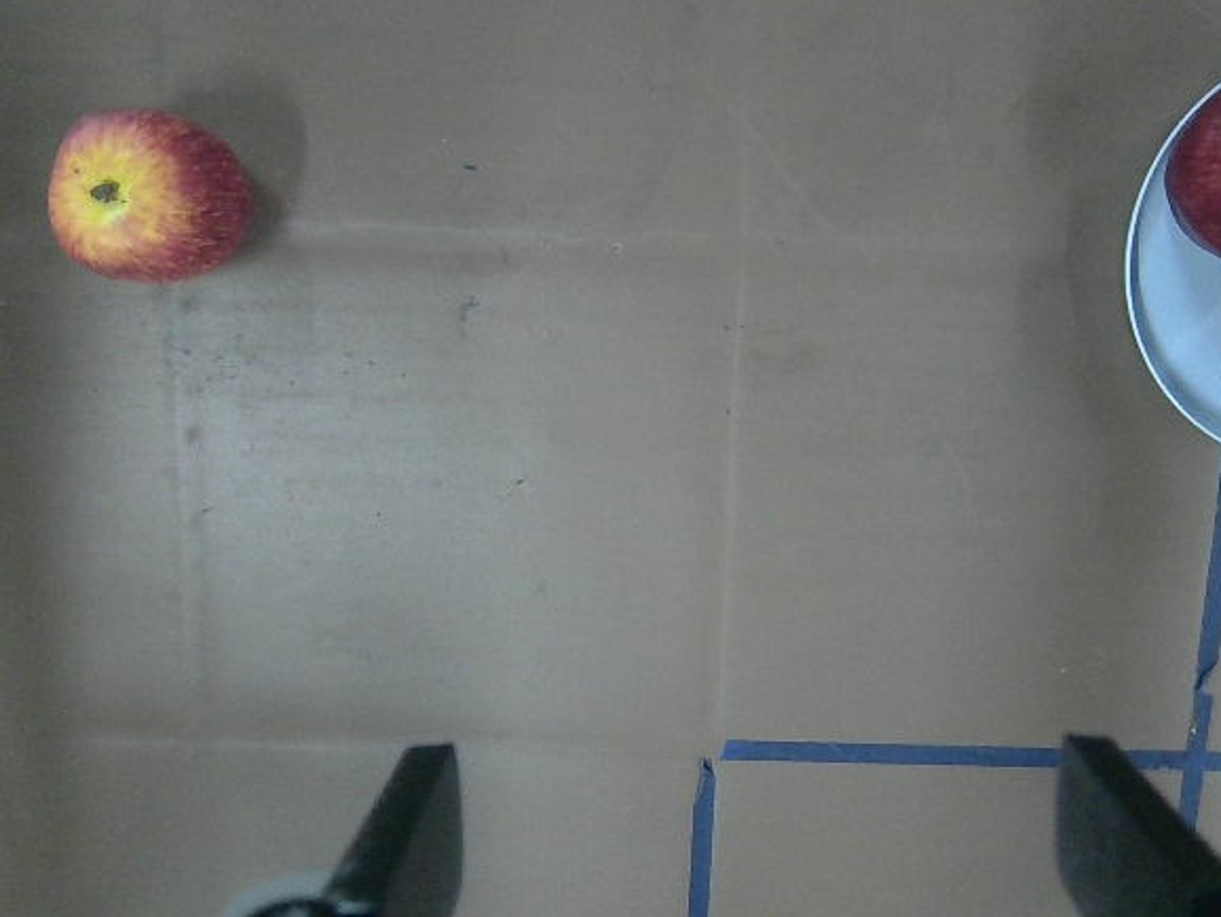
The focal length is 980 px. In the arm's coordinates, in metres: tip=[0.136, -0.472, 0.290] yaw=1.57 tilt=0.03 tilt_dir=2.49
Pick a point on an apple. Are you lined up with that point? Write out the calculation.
Apple: at (148, 193)
Where the gripper would land: (702, 488)
Offset right in the image ≈ -0.206 m
Offset up in the image ≈ 0.127 m
Image right, in the arm's axes = (cos(yaw), sin(yaw)) = (cos(1.57), sin(1.57)) = (0.001, 1.000)
Image up, in the arm's axes = (-sin(yaw), cos(yaw)) = (-1.000, 0.001)
Move = offset right × image right + offset up × image up = -0.206 × (0.001, 1.000) + 0.127 × (-1.000, 0.001) = (-0.127, -0.206) m
Goal = tip + move = (0.136, -0.472) + (-0.127, -0.206) = (0.009, -0.678) m
Distance to move = √((-0.127)² + (-0.206)²) = 0.242 m
Lined up (within 0.02 m)? 0.242 ≥ 0.02, so no
